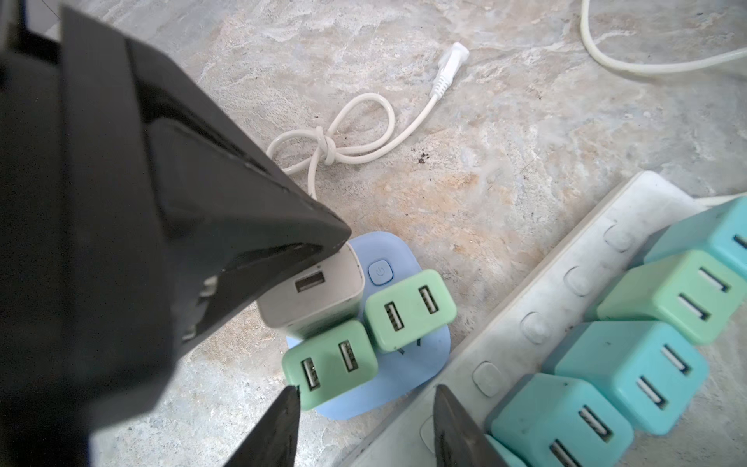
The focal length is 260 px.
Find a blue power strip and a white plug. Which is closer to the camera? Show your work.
Blue power strip: pixel (387, 260), depth ≈ 18.2 cm
White plug: pixel (455, 55), depth ≈ 25.8 cm
Compare the depths: 18.2 < 25.8
Answer: blue power strip
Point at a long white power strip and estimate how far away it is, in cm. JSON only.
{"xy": [507, 347], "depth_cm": 15.7}
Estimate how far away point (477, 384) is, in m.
0.151
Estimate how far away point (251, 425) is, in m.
0.180
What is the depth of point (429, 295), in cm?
12.7
